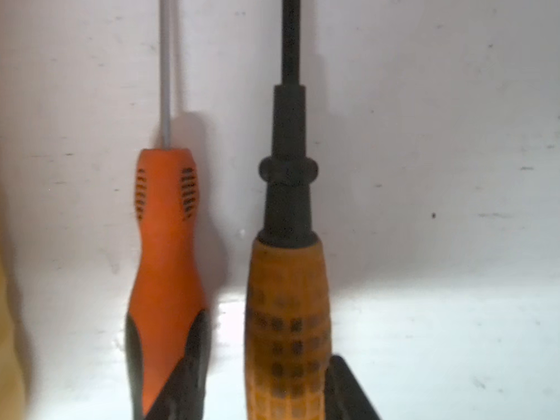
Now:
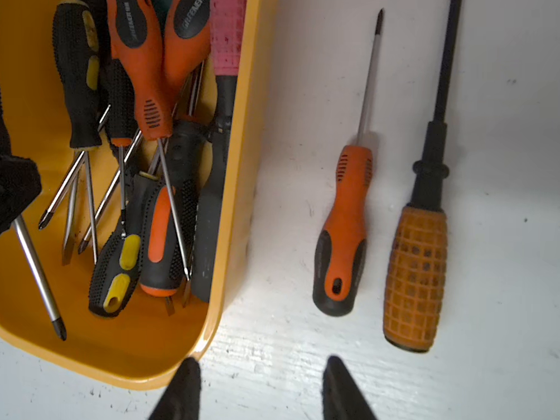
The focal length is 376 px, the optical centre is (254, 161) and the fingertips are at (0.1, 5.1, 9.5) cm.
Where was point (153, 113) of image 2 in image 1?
out of view
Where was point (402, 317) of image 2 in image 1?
out of view
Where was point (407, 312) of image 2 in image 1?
out of view
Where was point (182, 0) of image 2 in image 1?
out of view
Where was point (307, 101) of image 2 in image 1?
[66, 74]
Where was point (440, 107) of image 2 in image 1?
[291, 58]
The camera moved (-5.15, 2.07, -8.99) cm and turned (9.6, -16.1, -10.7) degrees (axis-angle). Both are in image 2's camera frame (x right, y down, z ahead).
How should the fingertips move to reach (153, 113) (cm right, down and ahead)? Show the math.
Match in image 1: out of view, so can't triangulate
Estimated depth ≈ 20.0 cm
Right of the camera ≈ -5.4 cm
Down from the camera ≈ -2.4 cm
From the fingertips = (right, down, depth) - fingertips = (-5.4, -2.4, 20.0) - (0.1, 5.1, 9.5) = (-5.5, -7.5, 10.5) cm
Between the fingers? no
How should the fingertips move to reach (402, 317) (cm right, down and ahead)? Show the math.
Match in image 1: out of view, so can't triangulate
Estimated depth ≈ 17.9 cm
Right of the camera ≈ 7.1 cm
Down from the camera ≈ 6.9 cm
From the fingertips = (right, down, depth) - fingertips = (7.1, 6.9, 17.9) - (0.1, 5.1, 9.5) = (7.0, 1.8, 8.4) cm
Between the fingers? no
